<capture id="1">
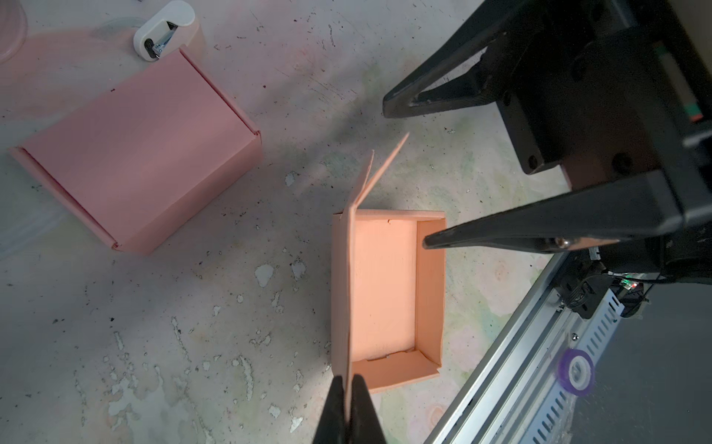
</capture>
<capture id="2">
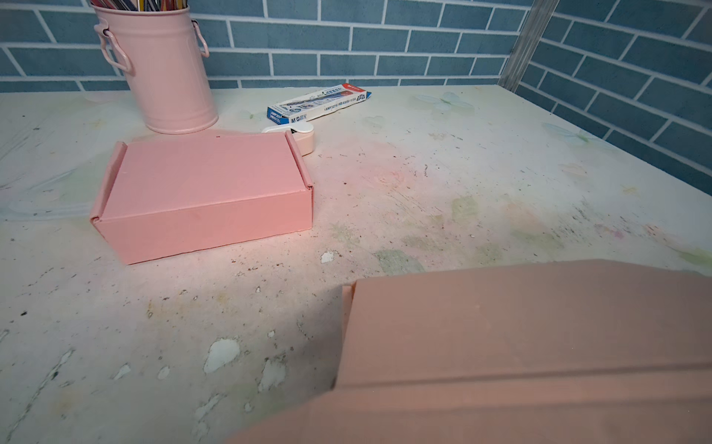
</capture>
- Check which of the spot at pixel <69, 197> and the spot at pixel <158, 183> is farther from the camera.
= spot at pixel <69, 197>
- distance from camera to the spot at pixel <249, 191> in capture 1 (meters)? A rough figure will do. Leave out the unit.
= 0.27
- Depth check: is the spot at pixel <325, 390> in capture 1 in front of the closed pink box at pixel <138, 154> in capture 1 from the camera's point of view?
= No.
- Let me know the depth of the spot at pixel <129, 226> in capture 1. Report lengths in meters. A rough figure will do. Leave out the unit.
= 0.20
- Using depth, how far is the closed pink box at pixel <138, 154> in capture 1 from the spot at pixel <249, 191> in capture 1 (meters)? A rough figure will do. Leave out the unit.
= 0.09
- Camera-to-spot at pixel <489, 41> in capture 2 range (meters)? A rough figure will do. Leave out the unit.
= 0.59
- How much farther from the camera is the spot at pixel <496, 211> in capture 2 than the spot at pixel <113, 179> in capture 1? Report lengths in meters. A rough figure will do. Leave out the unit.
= 0.08
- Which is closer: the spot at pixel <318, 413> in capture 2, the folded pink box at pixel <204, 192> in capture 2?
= spot at pixel <318, 413> in capture 2
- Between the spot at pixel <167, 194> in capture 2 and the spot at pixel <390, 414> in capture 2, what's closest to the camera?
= spot at pixel <390, 414> in capture 2
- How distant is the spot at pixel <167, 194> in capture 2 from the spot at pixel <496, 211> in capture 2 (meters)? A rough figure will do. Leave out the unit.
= 0.32
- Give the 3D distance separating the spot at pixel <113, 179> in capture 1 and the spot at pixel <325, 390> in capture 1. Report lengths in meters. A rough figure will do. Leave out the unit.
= 0.26
